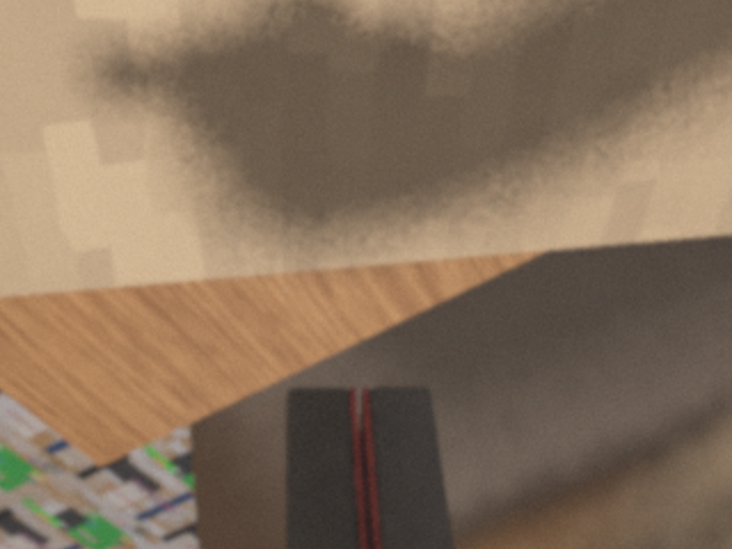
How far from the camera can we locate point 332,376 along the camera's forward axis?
0.607m

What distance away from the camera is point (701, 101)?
0.402 m

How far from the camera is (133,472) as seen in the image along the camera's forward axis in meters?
1.436

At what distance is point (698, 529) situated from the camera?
444mm

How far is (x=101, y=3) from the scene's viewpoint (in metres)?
0.324

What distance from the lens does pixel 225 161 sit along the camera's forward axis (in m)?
0.375

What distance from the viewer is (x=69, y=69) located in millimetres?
337

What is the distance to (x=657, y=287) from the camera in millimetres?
541
